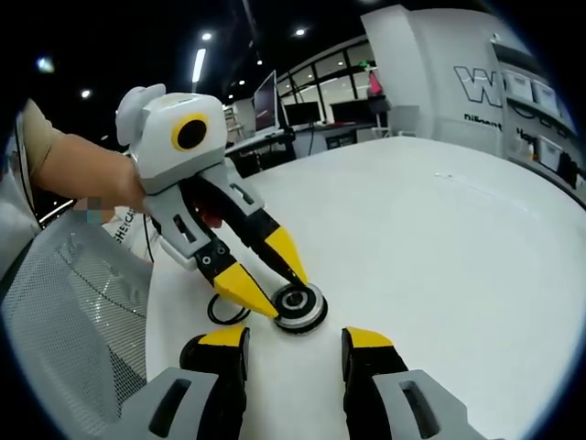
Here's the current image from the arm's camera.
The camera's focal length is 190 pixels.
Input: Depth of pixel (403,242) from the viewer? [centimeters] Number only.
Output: 19.2
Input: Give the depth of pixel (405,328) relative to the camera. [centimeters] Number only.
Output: 11.3
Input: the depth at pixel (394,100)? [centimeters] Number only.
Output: 156.3
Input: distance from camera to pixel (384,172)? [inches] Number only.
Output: 15.1
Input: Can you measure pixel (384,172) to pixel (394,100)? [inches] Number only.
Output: 78.2
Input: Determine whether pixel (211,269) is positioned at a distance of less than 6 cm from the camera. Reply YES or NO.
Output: NO
